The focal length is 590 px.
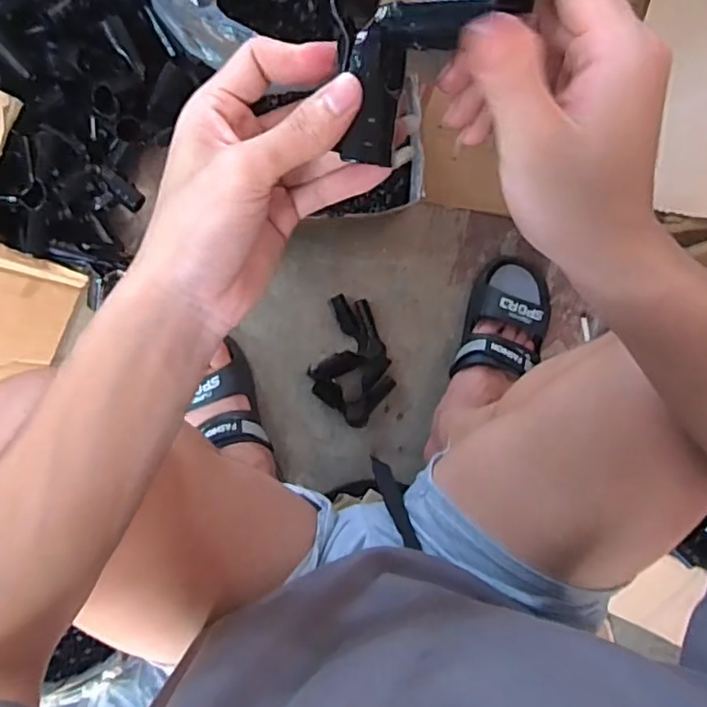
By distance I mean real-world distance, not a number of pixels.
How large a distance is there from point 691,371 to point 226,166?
247 mm

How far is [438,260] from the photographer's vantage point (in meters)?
0.777

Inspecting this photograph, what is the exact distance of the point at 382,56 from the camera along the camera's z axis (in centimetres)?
25.3

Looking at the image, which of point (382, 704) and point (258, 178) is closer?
point (258, 178)

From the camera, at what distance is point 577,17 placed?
0.220m

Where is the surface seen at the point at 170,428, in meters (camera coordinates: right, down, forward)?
(-0.093, 0.038, 0.300)

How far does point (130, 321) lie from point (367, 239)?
527 millimetres

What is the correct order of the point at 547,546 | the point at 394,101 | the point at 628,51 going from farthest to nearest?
the point at 547,546
the point at 394,101
the point at 628,51

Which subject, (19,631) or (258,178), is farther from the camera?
(19,631)

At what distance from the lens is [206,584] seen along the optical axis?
1.403ft

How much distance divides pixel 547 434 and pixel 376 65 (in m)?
0.291

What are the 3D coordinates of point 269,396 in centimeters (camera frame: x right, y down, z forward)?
(-10.9, 5.6, 76.8)

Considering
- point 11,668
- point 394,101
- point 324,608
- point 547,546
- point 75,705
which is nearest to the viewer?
point 394,101

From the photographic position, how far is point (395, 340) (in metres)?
0.785

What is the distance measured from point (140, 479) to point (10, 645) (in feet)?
0.331

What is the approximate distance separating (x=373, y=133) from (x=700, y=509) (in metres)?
0.353

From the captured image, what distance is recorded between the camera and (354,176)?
301 mm

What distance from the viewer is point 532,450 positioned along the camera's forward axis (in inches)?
17.64

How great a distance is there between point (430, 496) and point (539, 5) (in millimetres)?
419

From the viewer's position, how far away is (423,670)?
300 mm

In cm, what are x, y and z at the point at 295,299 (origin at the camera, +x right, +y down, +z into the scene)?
(-7.5, -7.0, 75.8)

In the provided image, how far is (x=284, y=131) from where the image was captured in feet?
0.812
